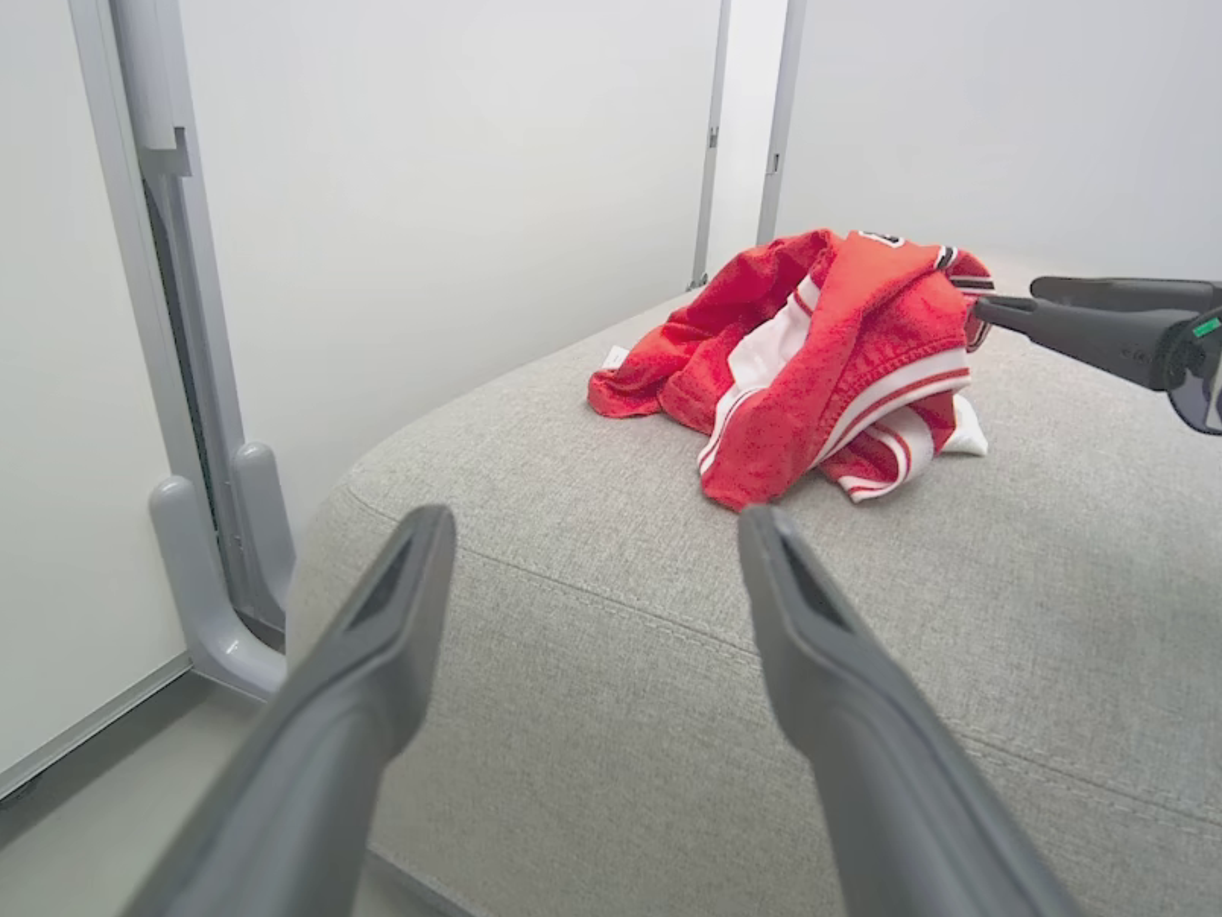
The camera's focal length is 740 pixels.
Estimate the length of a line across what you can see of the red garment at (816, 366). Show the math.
True size ≈ 20.8 cm
Opposite edges: (590, 381), (965, 357)
Apparent size = √((965 - 590)² + (381 - 357)²) = 376 px
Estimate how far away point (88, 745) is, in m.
0.662
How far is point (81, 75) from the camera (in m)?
0.474
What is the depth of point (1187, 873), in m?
0.235
